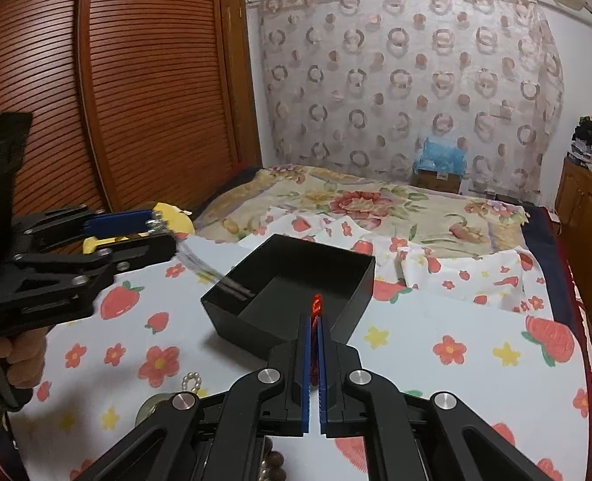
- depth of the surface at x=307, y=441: 6.7 inches.
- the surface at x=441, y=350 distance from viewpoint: 8.7 inches.
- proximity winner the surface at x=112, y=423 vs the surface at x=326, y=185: The surface at x=112, y=423.
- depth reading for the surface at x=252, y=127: 85.4 inches.
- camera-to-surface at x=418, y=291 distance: 11.6 inches.
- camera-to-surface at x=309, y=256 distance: 12.3 inches.
